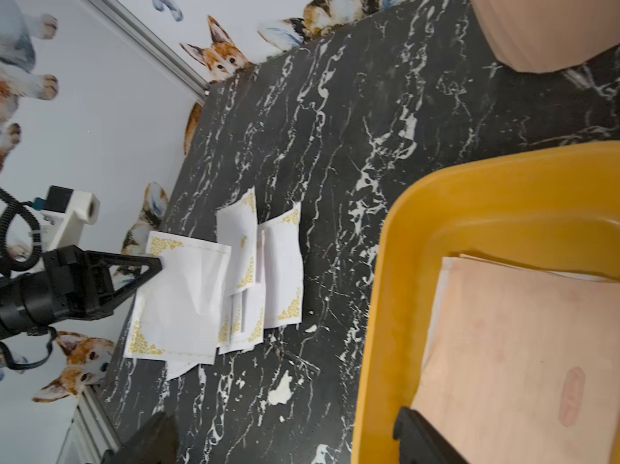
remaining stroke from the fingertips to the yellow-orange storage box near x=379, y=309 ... 12.2 cm
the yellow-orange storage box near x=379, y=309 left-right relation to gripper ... Right
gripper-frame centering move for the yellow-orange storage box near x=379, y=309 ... 6.8 cm right / 4.5 cm down
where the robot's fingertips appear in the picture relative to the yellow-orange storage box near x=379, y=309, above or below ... Below
